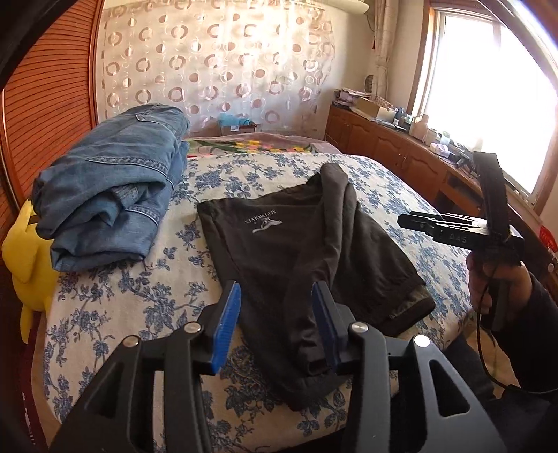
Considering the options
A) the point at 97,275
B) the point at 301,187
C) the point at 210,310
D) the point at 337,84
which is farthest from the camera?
the point at 337,84

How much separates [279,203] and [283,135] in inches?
80.01

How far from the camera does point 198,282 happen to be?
199mm

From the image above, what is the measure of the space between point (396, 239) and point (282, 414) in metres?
0.278

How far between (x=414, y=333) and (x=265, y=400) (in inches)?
6.37

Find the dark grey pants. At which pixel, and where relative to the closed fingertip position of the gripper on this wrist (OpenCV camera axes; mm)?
(300, 244), offset (25, -20, 107)

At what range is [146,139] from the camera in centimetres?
20.8

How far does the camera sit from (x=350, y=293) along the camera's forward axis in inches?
7.68

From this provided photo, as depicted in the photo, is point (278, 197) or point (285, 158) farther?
point (285, 158)

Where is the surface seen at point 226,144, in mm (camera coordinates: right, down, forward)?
(-312, -528, 1207)

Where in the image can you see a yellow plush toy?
[24, 258]

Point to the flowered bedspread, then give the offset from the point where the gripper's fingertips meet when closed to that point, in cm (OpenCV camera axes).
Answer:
[115,313], offset (-15.5, 4.4, 2.0)

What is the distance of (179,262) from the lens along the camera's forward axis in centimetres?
21.2

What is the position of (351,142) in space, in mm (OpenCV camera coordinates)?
(716, -862, 1871)

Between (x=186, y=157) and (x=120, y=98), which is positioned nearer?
(x=186, y=157)

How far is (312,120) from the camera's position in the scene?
2.074 m

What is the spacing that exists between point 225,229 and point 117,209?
0.127 meters

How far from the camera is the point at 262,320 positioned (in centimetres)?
17.0

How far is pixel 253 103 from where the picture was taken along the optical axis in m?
1.811

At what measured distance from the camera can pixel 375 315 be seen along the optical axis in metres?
0.176
